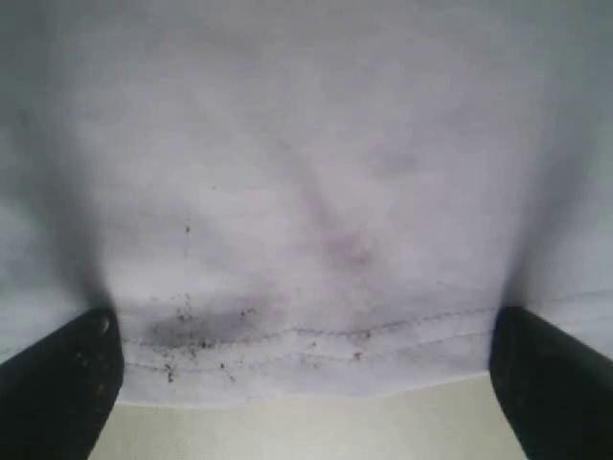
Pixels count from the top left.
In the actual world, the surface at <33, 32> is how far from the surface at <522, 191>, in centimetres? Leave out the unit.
11.2
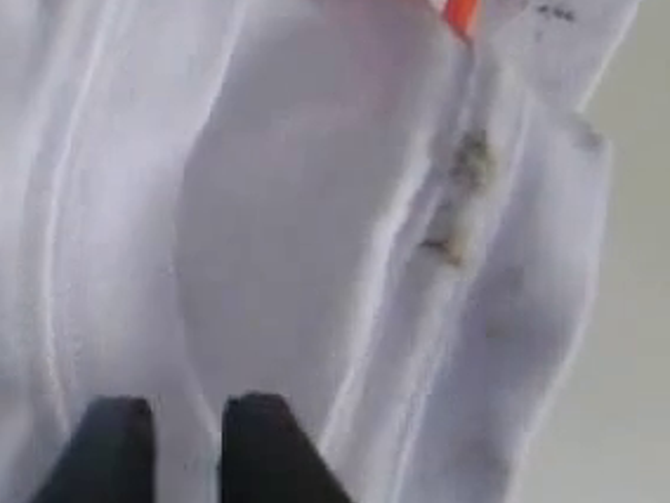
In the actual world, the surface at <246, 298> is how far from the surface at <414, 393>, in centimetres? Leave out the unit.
3.4
